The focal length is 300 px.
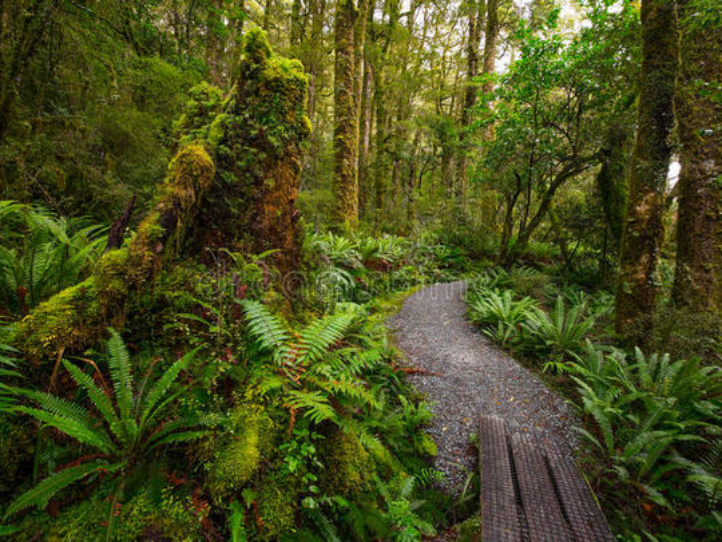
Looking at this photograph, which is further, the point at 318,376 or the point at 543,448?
the point at 543,448

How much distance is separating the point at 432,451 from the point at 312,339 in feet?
6.66

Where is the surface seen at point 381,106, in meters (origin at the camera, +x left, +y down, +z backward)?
(-1.04, -8.47, -15.68)

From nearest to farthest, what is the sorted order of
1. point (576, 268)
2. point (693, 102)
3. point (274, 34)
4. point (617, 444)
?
point (617, 444)
point (693, 102)
point (576, 268)
point (274, 34)

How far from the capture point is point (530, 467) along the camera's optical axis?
3.24 meters

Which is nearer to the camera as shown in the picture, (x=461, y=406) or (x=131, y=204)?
(x=131, y=204)

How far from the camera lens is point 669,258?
1019 cm

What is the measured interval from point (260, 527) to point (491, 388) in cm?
374

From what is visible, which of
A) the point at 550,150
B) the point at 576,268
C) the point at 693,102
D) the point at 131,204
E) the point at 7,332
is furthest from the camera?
the point at 576,268

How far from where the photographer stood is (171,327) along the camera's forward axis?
2.57 metres

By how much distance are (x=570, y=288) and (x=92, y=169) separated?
1161cm

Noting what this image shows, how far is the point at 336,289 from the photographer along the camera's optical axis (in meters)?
5.63

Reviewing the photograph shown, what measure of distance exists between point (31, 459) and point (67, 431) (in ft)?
1.69

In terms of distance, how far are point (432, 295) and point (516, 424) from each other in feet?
15.9

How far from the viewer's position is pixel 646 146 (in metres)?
5.07

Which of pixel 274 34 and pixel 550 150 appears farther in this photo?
pixel 274 34

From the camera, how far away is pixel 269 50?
394 centimetres

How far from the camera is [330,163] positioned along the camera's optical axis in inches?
691

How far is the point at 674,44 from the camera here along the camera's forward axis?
494cm

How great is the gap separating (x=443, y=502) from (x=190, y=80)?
8.75 m

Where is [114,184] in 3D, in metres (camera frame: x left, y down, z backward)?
(4.55, -1.60, -5.50)

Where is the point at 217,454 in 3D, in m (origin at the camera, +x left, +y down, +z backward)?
(0.96, 1.22, -1.99)

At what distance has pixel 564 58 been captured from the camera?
7.34 metres
